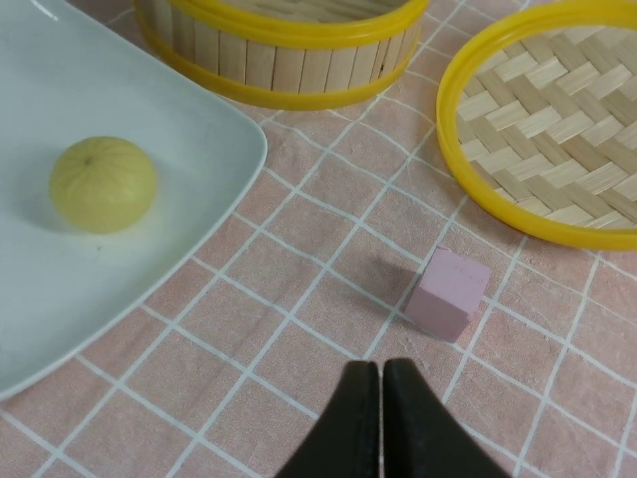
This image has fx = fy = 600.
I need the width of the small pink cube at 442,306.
Roughly 3.5 centimeters.
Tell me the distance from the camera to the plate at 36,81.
That's 39.6 centimeters.
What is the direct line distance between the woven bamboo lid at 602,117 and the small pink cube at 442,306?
roughly 22.5 centimeters
